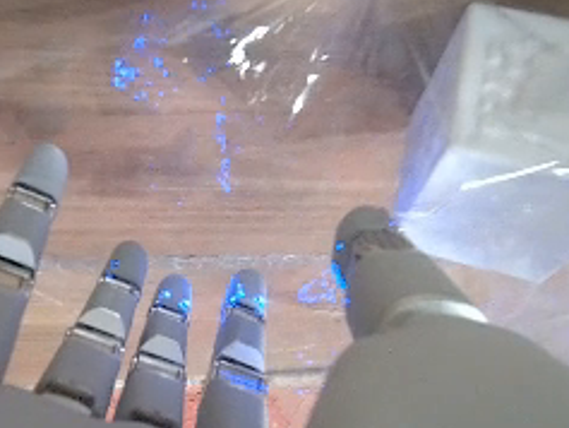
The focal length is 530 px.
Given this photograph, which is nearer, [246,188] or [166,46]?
[166,46]

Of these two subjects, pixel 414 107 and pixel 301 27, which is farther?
pixel 414 107

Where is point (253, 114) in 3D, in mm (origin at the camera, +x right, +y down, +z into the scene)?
(-13, -32, 200)

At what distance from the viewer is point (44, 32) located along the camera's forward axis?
0.152 metres

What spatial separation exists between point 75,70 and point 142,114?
0.028 metres

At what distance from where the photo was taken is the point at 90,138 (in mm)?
192

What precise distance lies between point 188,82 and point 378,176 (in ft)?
0.348

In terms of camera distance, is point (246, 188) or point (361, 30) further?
point (246, 188)

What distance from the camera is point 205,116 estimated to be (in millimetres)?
196

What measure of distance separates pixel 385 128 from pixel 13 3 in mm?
139

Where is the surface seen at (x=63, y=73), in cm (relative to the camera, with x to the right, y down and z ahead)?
(-7.0, -4.0, 16.6)

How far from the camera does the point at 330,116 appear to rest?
0.690ft

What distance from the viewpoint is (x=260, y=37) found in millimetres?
172

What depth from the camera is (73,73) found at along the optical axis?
0.166 m

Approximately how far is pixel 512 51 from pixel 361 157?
0.266ft

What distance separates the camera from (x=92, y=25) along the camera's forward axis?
0.154 meters

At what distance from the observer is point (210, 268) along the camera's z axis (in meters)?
0.296

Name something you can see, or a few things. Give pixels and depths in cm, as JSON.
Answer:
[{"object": "box", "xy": [536, 135], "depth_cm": 15.8}, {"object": "cellophane", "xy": [258, 63], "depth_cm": 18.0}]
